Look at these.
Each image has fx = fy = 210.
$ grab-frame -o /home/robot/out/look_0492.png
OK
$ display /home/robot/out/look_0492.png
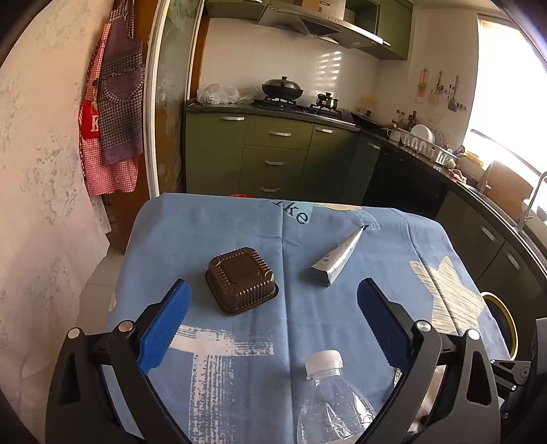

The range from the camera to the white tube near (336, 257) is 262 mm.
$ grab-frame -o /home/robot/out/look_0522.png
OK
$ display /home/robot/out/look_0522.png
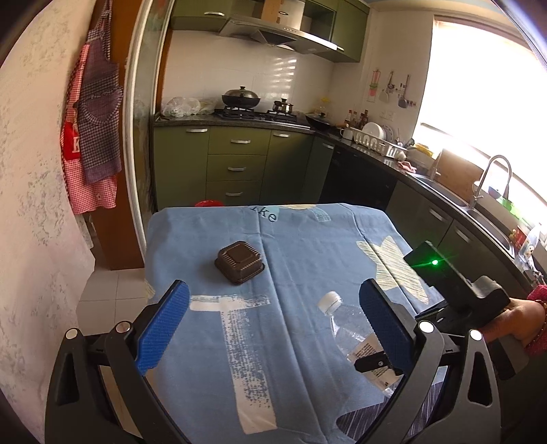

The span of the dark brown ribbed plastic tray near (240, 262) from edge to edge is 70 mm.
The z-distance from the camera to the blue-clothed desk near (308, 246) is 440 mm.
